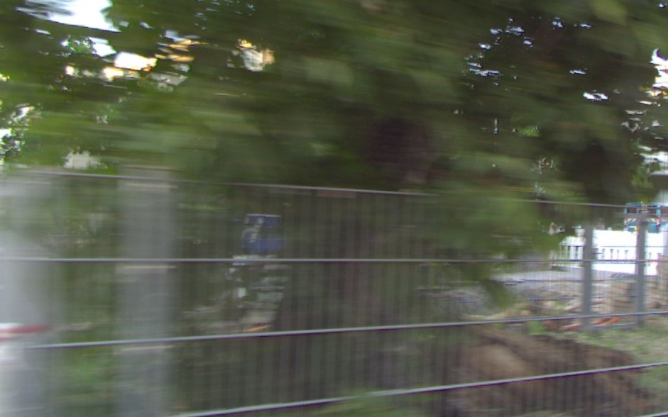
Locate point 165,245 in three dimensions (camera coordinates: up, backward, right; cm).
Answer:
(-11, -212, -50)

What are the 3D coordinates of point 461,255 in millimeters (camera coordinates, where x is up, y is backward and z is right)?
(-144, -2193, 405)

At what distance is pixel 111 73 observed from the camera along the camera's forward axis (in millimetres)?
2343

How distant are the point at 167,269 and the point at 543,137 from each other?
4.41 ft

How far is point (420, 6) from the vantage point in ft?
7.76

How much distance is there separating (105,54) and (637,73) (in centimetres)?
185

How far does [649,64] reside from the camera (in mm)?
2229

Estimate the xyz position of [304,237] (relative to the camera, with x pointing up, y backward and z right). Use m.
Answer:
(-0.10, -2.48, -0.10)

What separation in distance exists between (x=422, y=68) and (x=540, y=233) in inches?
24.7

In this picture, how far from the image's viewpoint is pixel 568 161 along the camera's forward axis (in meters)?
2.62

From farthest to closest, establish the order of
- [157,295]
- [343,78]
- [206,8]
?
[343,78]
[157,295]
[206,8]

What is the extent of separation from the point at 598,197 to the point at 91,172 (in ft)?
6.17

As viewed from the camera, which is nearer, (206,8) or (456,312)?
(206,8)

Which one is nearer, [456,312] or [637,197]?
[456,312]

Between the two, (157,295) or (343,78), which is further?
(343,78)

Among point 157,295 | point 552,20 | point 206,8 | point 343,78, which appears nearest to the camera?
point 206,8

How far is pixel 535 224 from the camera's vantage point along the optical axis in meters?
2.73

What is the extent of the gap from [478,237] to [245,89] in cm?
82

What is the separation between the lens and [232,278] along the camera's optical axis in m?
2.09

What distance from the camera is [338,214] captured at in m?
2.24

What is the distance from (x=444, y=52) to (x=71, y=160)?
4.05ft

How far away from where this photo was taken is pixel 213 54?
1.91 m

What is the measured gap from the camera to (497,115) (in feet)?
8.14
